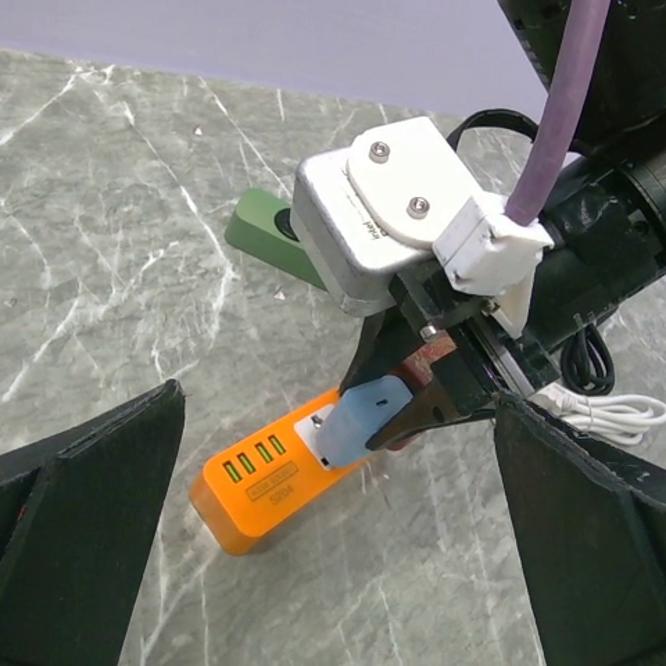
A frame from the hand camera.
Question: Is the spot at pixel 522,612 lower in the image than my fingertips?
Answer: Yes.

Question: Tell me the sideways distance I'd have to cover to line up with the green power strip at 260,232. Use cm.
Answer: Something like 7.3 centimeters left.

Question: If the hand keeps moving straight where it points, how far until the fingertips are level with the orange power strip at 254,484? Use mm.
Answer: Something like 40 millimeters.

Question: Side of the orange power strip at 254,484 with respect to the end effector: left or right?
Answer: From what I can see, left.

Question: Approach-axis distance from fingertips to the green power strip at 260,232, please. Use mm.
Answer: 246 millimeters.

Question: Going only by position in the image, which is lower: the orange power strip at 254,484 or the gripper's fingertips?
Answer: In the image, the orange power strip at 254,484 appears lower than the gripper's fingertips.

